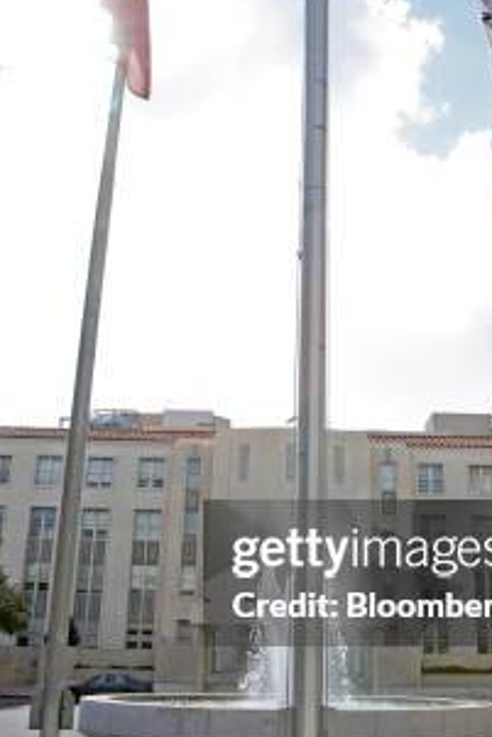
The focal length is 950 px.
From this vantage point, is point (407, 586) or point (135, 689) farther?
point (407, 586)

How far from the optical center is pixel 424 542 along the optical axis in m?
55.6

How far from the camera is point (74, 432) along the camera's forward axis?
29.3 feet

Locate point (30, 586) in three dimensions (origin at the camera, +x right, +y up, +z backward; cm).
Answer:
(-1280, -1301, -5854)

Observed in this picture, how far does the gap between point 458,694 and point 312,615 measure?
40.9 m

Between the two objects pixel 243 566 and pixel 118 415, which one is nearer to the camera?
pixel 243 566

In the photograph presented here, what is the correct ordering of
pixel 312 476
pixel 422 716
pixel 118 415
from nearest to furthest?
pixel 312 476, pixel 422 716, pixel 118 415

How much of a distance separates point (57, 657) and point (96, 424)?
6067cm

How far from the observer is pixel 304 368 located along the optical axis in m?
7.12

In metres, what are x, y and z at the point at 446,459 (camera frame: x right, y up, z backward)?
(12.53, -5.64, -58.39)

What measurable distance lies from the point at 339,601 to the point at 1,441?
2577cm

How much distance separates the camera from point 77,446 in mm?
8901

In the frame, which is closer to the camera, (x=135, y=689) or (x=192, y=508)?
(x=135, y=689)

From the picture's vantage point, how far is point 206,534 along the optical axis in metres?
54.7

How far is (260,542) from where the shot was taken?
52.4 metres

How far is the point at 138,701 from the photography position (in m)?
22.3

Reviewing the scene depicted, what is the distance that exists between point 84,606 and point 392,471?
2007cm

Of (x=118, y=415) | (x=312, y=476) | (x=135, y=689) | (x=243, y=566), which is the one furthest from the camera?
(x=118, y=415)

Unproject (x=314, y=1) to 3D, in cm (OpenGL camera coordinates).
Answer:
(59, 317, -801)

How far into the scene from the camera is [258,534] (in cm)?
5497

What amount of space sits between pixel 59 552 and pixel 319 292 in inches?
138

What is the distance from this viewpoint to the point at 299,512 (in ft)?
21.8

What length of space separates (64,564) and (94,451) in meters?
53.1
